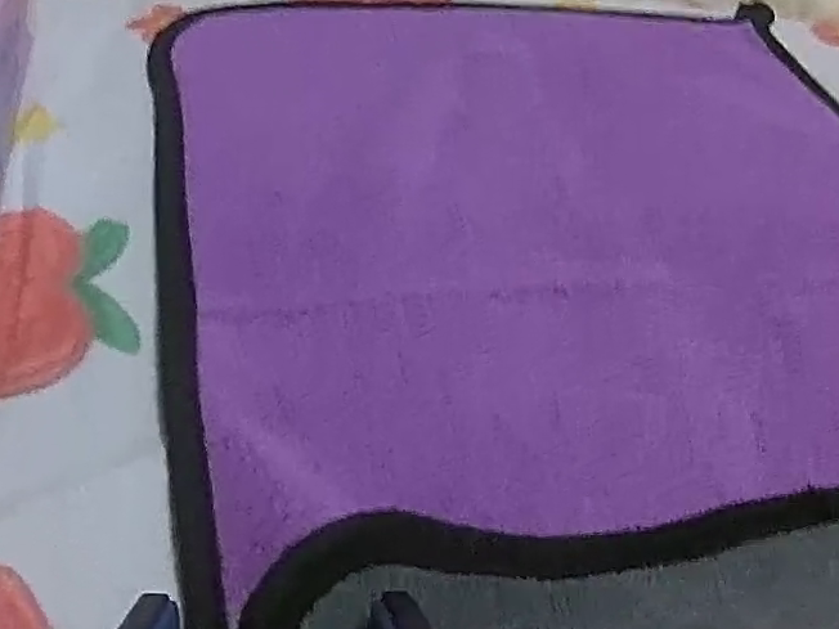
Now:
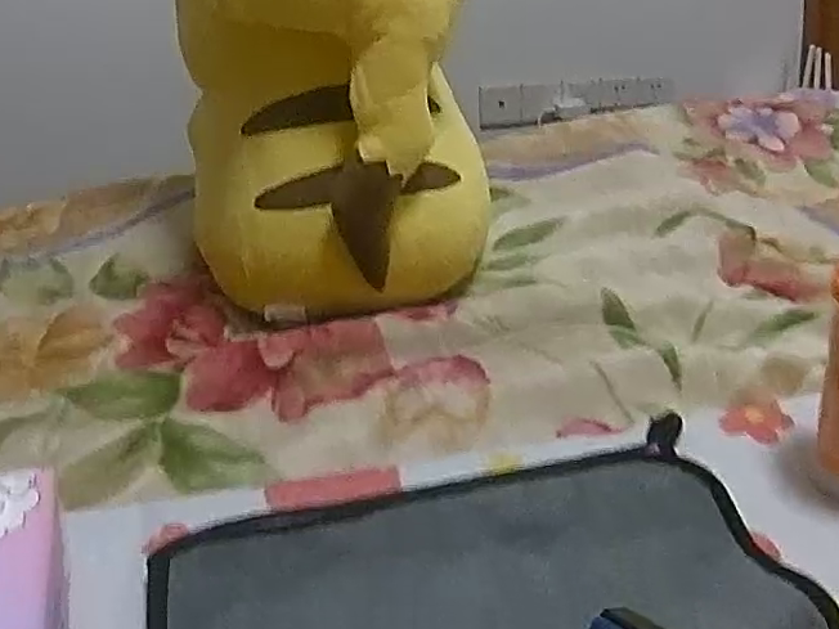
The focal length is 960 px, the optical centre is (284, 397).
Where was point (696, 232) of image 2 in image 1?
out of view
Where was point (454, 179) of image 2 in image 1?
out of view
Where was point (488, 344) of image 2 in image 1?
out of view
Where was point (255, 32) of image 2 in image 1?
out of view
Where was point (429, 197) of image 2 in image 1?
out of view
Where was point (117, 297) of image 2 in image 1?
out of view
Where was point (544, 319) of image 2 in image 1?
out of view
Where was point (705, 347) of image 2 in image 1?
out of view
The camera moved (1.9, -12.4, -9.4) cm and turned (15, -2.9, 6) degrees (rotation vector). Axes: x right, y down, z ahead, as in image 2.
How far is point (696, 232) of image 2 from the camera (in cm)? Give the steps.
In image 1: out of view, so can't triangulate
Depth ≈ 80.4 cm
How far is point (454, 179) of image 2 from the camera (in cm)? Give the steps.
In image 1: out of view, so can't triangulate
Depth ≈ 70.0 cm
